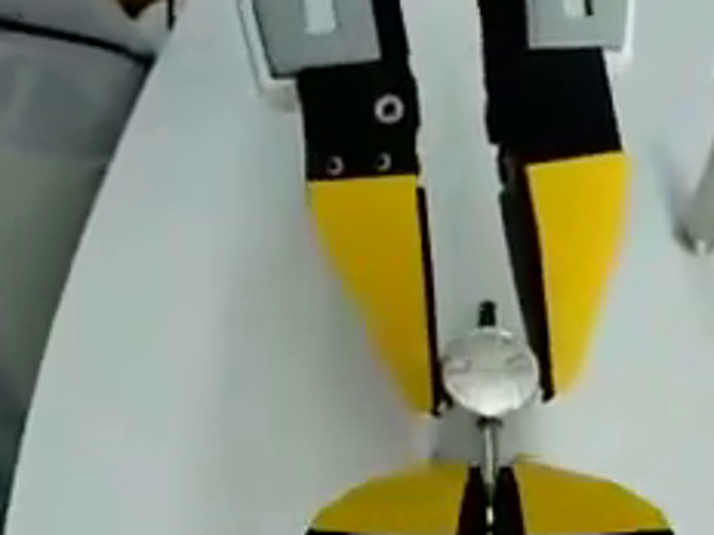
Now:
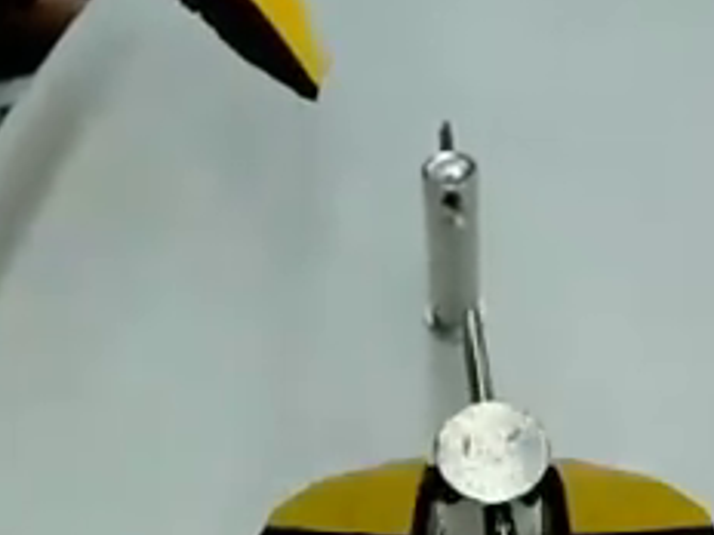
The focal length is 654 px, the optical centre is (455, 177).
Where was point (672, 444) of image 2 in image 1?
out of view
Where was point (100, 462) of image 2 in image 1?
hidden
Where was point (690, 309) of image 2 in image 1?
out of view
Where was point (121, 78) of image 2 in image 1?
hidden
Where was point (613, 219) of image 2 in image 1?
out of view
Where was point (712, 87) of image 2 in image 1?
out of view
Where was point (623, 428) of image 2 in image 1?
out of view
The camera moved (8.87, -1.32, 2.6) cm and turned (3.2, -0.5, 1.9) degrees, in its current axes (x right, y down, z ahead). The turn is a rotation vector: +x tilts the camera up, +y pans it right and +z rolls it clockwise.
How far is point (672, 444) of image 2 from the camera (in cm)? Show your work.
Match in image 1: out of view, so can't triangulate
Estimated depth: about 16.4 cm
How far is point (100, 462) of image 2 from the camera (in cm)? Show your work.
Match in image 1: hidden, so can't triangulate
Estimated depth: about 15.8 cm
